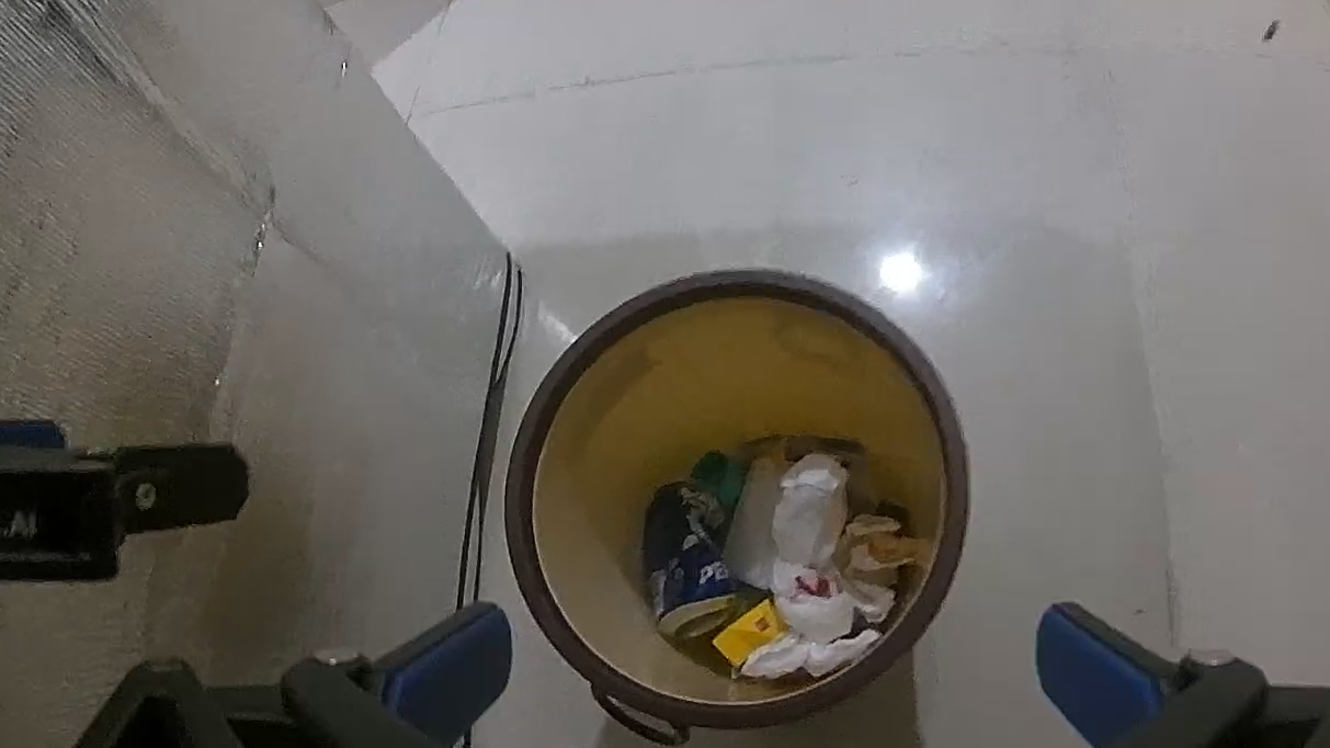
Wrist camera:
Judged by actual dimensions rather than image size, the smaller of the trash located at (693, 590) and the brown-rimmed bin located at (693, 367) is the trash.
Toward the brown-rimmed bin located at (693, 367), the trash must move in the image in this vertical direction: up.
